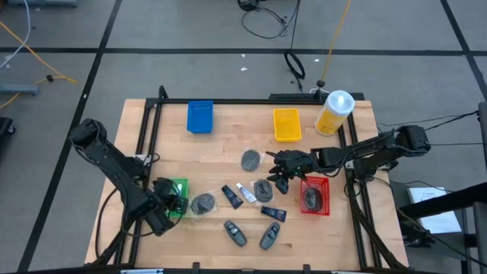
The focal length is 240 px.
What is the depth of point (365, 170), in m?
0.886
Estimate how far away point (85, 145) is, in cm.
70.5
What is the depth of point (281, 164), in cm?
82.0
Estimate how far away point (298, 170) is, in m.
0.843
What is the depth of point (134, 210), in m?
0.679
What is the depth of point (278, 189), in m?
0.831
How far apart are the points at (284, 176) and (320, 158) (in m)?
0.142
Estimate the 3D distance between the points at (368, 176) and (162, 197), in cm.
75.0
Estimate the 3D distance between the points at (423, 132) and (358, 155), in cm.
18.4
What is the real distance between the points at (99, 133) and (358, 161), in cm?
87.3
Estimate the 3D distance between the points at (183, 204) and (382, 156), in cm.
69.5
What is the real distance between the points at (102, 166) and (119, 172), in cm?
4.5
